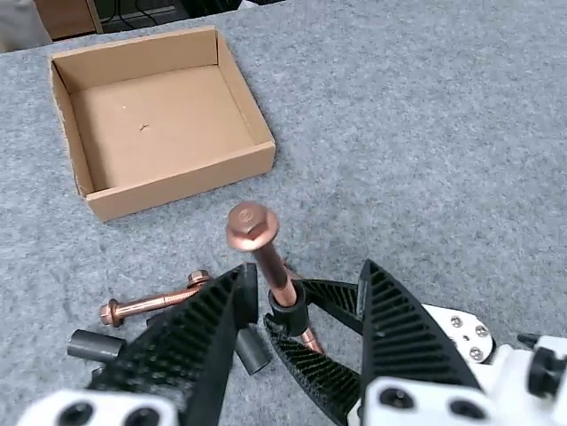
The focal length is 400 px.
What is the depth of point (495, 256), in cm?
34.9
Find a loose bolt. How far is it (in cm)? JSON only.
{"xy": [146, 306], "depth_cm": 30.6}
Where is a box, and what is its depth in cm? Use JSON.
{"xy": [178, 182], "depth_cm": 33.2}
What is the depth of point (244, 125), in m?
0.404
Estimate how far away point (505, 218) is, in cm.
36.7
